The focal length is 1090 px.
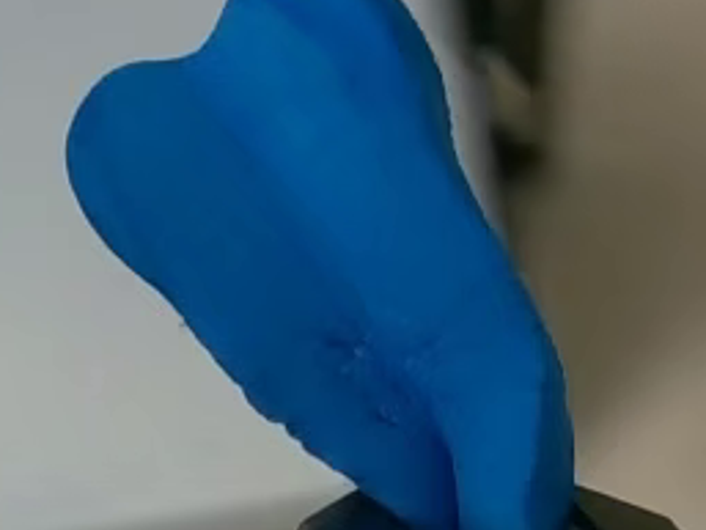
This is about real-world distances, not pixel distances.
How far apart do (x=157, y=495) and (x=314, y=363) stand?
11.1 cm

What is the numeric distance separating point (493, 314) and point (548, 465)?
0.01 meters

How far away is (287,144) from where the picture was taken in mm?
92

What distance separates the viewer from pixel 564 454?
87mm

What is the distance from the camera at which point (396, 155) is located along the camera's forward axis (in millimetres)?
91

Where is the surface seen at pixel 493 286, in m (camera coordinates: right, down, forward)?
(0.011, 0.002, 0.089)

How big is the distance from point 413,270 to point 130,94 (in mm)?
28

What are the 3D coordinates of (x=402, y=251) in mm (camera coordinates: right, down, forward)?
(4, -1, 90)

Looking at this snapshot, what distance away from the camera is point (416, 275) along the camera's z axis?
0.09 meters

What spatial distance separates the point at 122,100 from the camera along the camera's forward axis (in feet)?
0.31

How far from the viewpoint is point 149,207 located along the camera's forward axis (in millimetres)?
91

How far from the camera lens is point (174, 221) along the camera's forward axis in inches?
3.58

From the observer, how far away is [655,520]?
8.4 cm

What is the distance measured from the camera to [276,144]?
0.09 m

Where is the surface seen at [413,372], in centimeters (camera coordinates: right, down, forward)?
(0.5, 0.9, 8.8)
